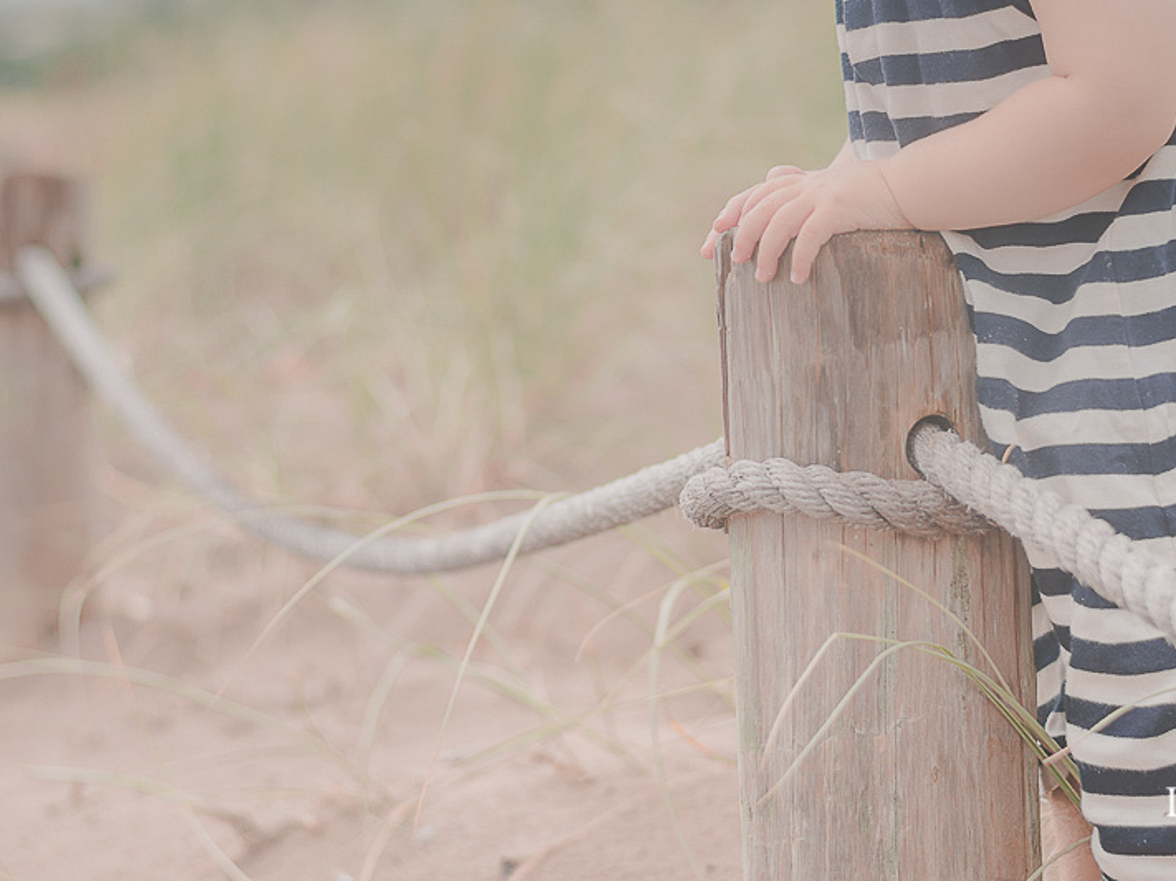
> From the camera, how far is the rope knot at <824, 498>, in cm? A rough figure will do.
about 88 cm
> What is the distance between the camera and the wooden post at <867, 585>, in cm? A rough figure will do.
about 90 cm
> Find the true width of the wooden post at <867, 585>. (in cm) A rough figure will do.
about 15 cm
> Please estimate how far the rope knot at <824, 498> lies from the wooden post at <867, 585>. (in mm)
about 57 mm
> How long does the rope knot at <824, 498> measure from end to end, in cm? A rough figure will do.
about 16 cm
